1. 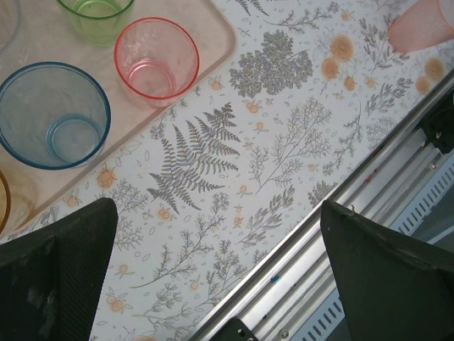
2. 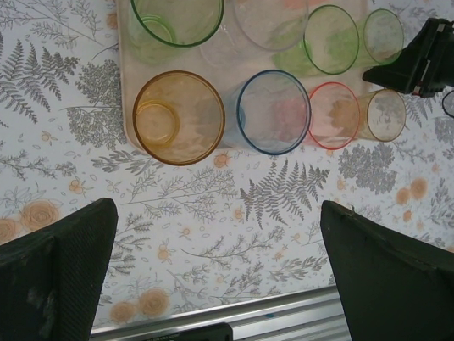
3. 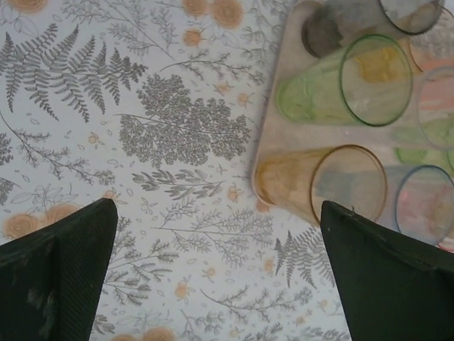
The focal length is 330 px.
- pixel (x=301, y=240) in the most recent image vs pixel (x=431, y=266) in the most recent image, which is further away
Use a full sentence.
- From the camera's viewpoint, the farther of pixel (x=301, y=240) in the most recent image and pixel (x=431, y=266) in the most recent image is pixel (x=301, y=240) in the most recent image.
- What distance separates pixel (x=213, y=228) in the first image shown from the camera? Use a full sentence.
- Pixel (x=213, y=228) in the first image shown is at a depth of 42.5 cm.
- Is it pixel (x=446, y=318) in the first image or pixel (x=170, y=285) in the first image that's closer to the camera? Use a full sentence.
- Of pixel (x=170, y=285) in the first image and pixel (x=446, y=318) in the first image, the one nearer the lens is pixel (x=446, y=318) in the first image.
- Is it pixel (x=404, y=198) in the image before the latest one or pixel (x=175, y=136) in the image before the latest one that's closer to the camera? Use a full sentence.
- Of pixel (x=404, y=198) in the image before the latest one and pixel (x=175, y=136) in the image before the latest one, the lower depth value goes to pixel (x=175, y=136) in the image before the latest one.
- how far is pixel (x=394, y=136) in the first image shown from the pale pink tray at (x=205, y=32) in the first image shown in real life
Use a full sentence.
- The segment joining the pale pink tray at (x=205, y=32) in the first image shown and pixel (x=394, y=136) in the first image shown has a length of 33.0 cm.
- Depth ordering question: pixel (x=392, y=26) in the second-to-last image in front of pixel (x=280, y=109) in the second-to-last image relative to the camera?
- No.
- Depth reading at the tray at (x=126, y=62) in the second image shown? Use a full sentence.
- The z-distance from the camera to the tray at (x=126, y=62) in the second image shown is 39.7 cm.
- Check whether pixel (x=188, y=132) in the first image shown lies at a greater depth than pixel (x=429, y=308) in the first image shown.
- Yes.
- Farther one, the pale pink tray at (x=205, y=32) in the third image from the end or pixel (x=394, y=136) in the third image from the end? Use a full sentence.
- Comparing the pale pink tray at (x=205, y=32) in the third image from the end with pixel (x=394, y=136) in the third image from the end, the object at greater depth is pixel (x=394, y=136) in the third image from the end.
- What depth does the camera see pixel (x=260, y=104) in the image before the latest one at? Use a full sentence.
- Looking through the camera, pixel (x=260, y=104) in the image before the latest one is about 41.4 cm away.
